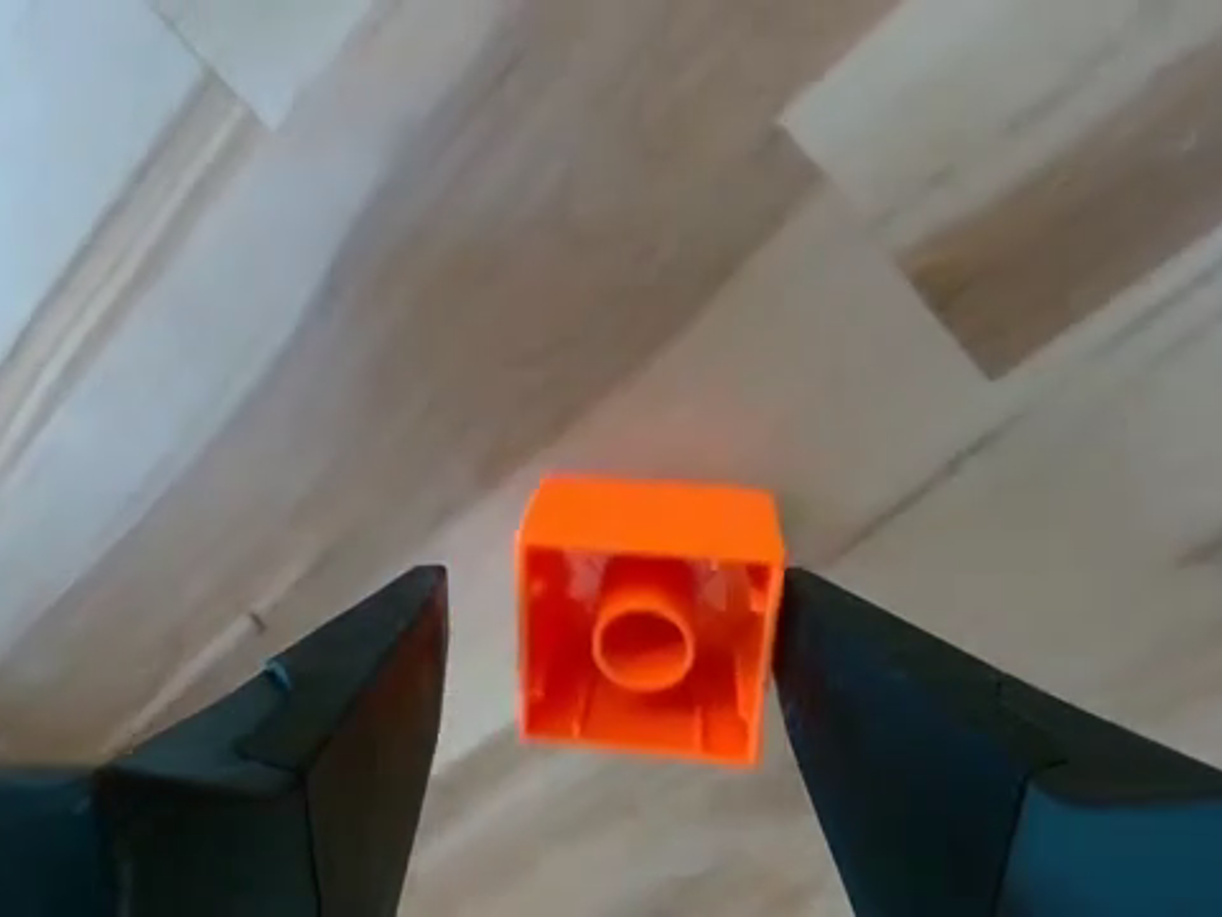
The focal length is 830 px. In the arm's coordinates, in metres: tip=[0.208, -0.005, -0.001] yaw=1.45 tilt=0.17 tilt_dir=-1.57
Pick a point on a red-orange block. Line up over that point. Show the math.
Red-orange block: at (647, 620)
Where the gripper would land: (622, 610)
Error right in the picture: about 0.003 m
Error up in the picture: about -0.002 m
Picture right, in the arm's axes = (cos(yaw), sin(yaw)) = (cos(1.45), sin(1.45)) = (0.121, 0.993)
Picture up, in the arm's axes = (-sin(yaw), cos(yaw)) = (-0.993, 0.121)
Move = error right * picture right + error up * picture up = 0.003 * (0.121, 0.993) + (-0.002) * (-0.993, 0.121) = (0.002, 0.003) m
New position = tip + move = (0.208, -0.005) + (0.002, 0.003) = (0.210, -0.002) m
Distance to move = sqrt(0.002^2 + 0.003^2) = 0.004 m
Lined up already (within 0.02 m)? 0.004 < 0.02, so yes
